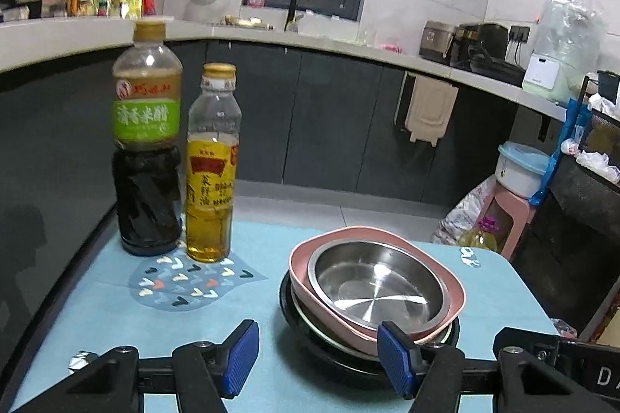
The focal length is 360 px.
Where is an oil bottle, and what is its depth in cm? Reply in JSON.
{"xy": [213, 114], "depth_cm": 31.2}
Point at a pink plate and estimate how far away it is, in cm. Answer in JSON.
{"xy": [346, 331], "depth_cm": 24.1}
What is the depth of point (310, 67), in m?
1.308
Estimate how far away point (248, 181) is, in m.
1.561
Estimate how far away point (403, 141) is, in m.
1.500
